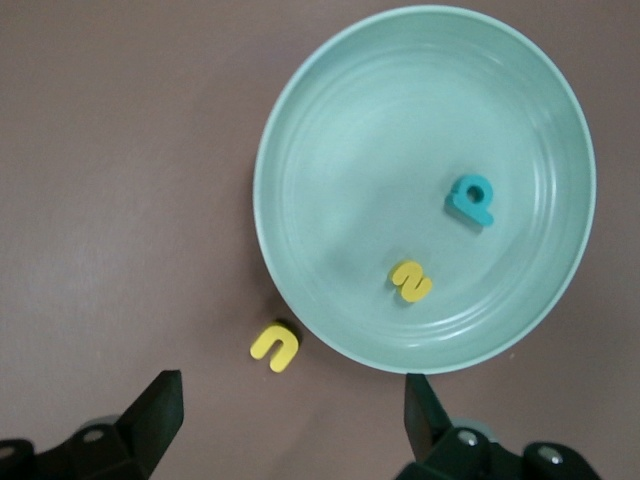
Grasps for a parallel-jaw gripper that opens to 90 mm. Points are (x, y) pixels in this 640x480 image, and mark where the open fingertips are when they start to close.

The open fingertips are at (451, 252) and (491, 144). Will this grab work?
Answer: Yes

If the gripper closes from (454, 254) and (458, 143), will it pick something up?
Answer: No

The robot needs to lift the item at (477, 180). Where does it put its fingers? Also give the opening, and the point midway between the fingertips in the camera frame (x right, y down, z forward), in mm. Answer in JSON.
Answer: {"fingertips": [[454, 231], [493, 166]], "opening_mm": 47, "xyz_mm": [93, -26, 236]}

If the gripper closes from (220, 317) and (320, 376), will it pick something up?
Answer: Yes

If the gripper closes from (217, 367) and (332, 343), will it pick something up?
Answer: No

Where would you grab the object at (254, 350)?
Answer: [[244, 321], [305, 364]]

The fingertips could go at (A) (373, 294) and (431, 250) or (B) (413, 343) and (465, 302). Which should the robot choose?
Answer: A

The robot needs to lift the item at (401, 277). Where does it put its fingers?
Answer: [[381, 301], [433, 258]]

